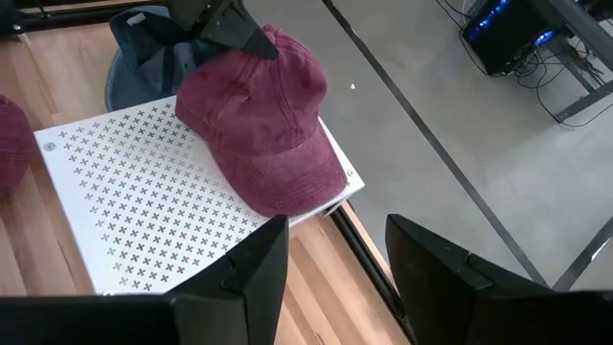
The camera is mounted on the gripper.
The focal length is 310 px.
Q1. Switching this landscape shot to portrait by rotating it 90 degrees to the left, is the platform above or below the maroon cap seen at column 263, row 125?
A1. below

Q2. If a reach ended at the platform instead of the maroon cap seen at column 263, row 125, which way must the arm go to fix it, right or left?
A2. right

